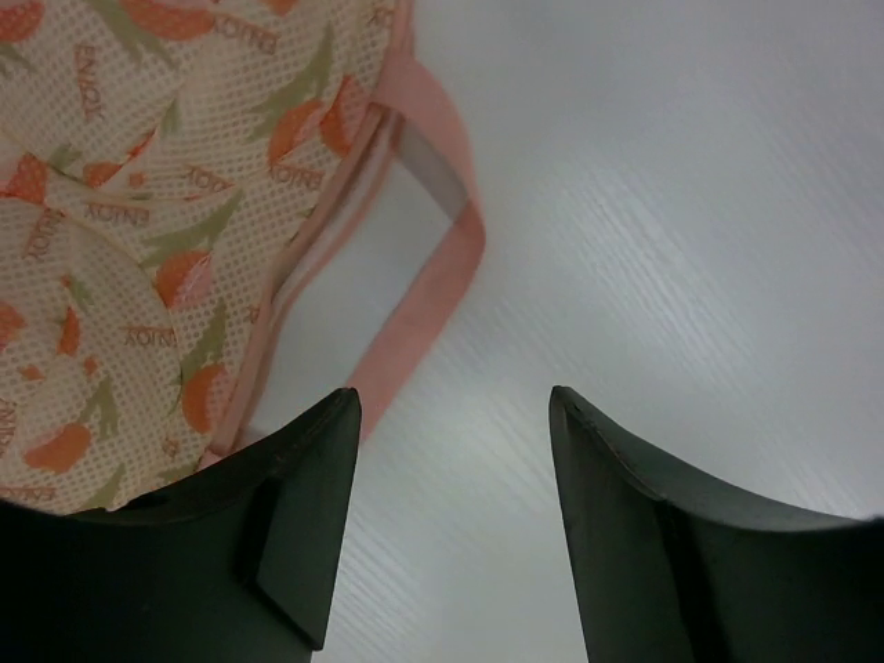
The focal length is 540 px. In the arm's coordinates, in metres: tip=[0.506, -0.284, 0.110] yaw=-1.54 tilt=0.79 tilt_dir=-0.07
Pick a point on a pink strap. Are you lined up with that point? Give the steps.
Pink strap: at (409, 90)
Spot straight below the gripper: (437, 362)
Error right in the image ≈ -0.010 m
Error up in the image ≈ 0.105 m
Image right, in the arm's axes = (cos(yaw), sin(yaw)) = (cos(-1.54), sin(-1.54)) = (0.031, -1.000)
Image up, in the arm's axes = (-sin(yaw), cos(yaw)) = (1.000, 0.031)
Move = error right * image right + error up * image up = -0.010 * (0.031, -1.000) + 0.105 * (1.000, 0.031) = (0.105, 0.013) m
Target = tip + move = (0.506, -0.284) + (0.105, 0.013) = (0.611, -0.271) m
Distance to move = sqrt(0.105^2 + 0.013^2) = 0.106 m
Lined up (within 0.02 m)? 0.106 >= 0.02, so no
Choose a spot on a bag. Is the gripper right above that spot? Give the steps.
Bag: at (188, 138)
Spot straight below the gripper: (437, 362)
Error right in the image ≈ -0.088 m
Error up in the image ≈ 0.085 m
Image right, in the arm's axes = (cos(yaw), sin(yaw)) = (cos(-1.54), sin(-1.54)) = (0.031, -1.000)
Image up, in the arm's axes = (-sin(yaw), cos(yaw)) = (1.000, 0.031)
Move = error right * image right + error up * image up = -0.088 * (0.031, -1.000) + 0.085 * (1.000, 0.031) = (0.082, 0.091) m
Target = tip + move = (0.506, -0.284) + (0.082, 0.091) = (0.588, -0.193) m
Distance to move = sqrt(0.082^2 + 0.091^2) = 0.122 m
Lined up (within 0.02 m)? 0.122 >= 0.02, so no
